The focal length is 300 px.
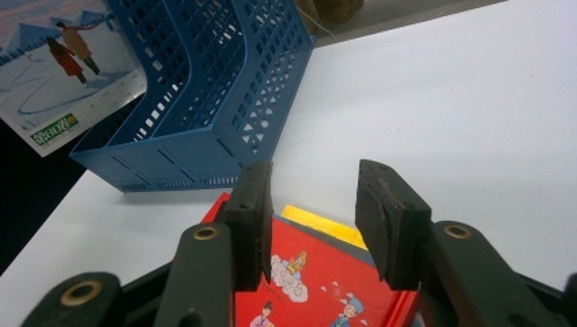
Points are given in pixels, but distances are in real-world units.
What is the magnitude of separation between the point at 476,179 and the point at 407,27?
24.4cm

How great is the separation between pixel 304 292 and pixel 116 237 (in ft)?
0.996

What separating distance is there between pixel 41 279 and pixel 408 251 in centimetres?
49.6

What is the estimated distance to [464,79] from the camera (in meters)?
0.284

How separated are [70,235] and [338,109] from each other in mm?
421

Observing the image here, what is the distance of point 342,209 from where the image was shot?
25.5 centimetres

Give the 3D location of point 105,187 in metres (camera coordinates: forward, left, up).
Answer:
(0.472, 0.293, -0.038)

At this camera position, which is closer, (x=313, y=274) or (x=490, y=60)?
(x=313, y=274)

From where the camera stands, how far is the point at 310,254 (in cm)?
18.9

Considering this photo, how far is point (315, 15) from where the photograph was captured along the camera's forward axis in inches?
73.70

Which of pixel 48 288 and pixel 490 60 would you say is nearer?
pixel 490 60

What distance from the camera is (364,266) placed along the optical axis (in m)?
0.170

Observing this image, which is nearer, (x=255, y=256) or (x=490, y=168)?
(x=255, y=256)

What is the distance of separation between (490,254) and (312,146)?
261 mm

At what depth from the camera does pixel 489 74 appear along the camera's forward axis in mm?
275

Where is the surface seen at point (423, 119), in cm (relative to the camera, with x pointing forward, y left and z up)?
(27.6, -12.7, 4.2)

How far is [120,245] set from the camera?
36.0 centimetres

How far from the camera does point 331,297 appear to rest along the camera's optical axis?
167 mm

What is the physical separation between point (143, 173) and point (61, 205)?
258 mm

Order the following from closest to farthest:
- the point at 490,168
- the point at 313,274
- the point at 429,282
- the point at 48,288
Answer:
the point at 429,282
the point at 313,274
the point at 490,168
the point at 48,288

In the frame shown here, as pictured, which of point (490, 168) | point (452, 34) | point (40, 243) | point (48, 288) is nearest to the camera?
point (490, 168)

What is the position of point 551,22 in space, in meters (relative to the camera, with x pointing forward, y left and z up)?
(0.280, -0.251, 0.134)

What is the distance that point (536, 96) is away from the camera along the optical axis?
0.239 m
